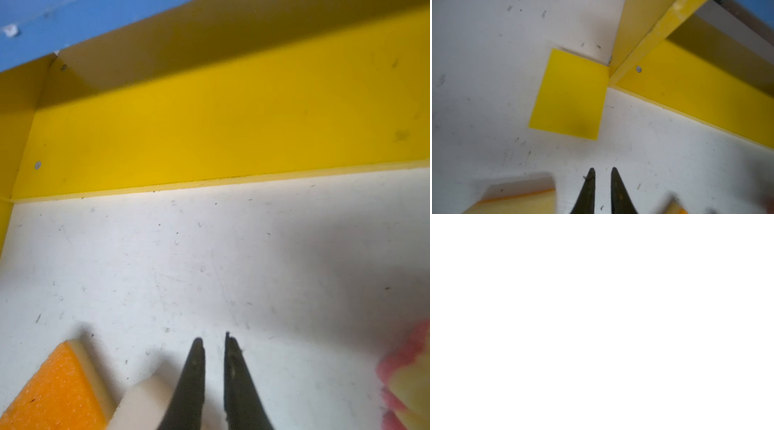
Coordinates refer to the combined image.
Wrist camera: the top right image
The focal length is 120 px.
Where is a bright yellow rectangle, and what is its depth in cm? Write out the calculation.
Pixel: (568, 94)
Endpoints: (562, 133), (578, 56)
Span in the image = √((578 - 562)² + (133 - 56)²) = 79 px
Real span ≈ 8.3 cm
Distance = focal length × real span / span in the image = 120 × 8.3 / 79 = 12.6 cm
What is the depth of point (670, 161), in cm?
18.2
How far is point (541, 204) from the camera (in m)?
0.110
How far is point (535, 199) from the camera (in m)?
0.111
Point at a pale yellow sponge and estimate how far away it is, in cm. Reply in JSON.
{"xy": [515, 201], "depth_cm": 10.8}
